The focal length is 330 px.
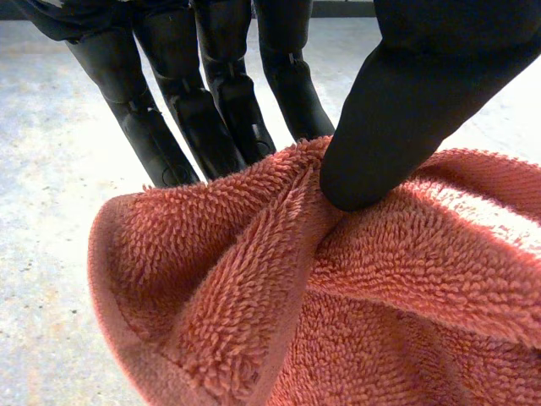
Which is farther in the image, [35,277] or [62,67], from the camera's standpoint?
[62,67]

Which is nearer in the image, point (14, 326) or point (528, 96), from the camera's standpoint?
point (14, 326)

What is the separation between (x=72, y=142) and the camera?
87.3cm

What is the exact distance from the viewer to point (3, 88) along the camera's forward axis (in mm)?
931

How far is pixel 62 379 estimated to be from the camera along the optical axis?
1.919ft

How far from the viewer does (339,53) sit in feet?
4.567

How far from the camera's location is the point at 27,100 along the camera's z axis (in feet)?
3.031

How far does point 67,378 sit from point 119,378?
0.089 m

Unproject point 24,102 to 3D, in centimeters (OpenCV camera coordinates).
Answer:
(-68.9, -28.7, 91.6)

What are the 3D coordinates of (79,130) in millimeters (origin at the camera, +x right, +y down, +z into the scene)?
(-525, -205, 899)

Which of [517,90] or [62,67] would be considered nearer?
[62,67]

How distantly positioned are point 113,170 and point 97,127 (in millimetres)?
165

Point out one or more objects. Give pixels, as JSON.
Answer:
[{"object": "towel", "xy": [338, 297]}]

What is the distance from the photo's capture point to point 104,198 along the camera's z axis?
800 mm

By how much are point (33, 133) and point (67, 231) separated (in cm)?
32.8

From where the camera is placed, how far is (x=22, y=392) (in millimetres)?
565

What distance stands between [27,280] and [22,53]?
773 millimetres

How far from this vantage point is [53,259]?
0.697 metres
